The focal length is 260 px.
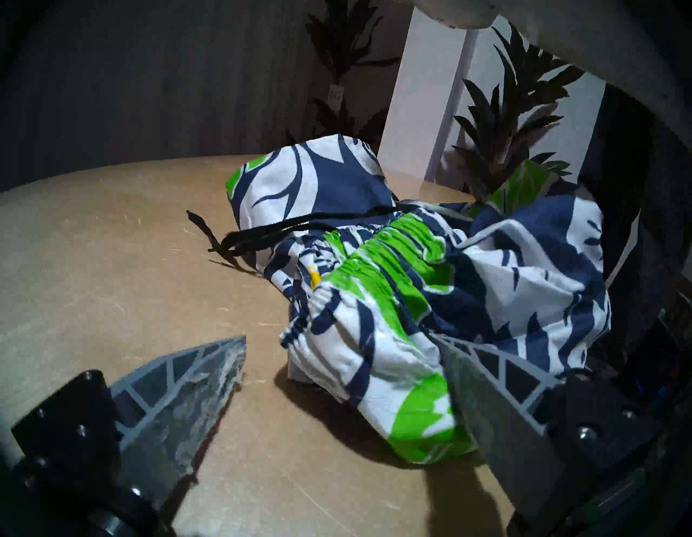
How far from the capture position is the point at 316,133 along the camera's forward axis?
1387 millimetres

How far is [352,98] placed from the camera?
1.554 metres

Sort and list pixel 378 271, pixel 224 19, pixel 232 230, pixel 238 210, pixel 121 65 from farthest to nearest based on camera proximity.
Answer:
1. pixel 224 19
2. pixel 121 65
3. pixel 232 230
4. pixel 238 210
5. pixel 378 271

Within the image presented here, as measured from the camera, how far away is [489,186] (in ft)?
3.630

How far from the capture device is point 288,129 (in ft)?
4.932

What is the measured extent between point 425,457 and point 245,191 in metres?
0.193

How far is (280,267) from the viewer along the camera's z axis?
0.180 metres

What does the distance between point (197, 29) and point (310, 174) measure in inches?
43.50

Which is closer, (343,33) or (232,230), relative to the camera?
(232,230)

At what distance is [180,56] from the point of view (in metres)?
0.782

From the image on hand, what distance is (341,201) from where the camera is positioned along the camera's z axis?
0.621 feet

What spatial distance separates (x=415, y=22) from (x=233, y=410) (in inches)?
48.91

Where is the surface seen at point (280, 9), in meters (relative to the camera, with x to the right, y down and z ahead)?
(-0.294, -1.229, 1.039)

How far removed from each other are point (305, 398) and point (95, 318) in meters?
0.117

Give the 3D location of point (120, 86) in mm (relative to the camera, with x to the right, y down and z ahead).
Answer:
(-714, -584, 663)

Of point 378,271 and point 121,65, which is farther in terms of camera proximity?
point 121,65

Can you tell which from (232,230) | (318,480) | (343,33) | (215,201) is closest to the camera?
(318,480)

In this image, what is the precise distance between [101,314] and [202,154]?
1.166 m

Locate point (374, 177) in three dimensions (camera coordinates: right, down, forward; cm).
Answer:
(2.6, -7.1, 20.7)

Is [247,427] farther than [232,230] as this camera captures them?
No

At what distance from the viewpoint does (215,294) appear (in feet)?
0.526

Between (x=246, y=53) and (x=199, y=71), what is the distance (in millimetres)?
275

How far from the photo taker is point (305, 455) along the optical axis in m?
0.091
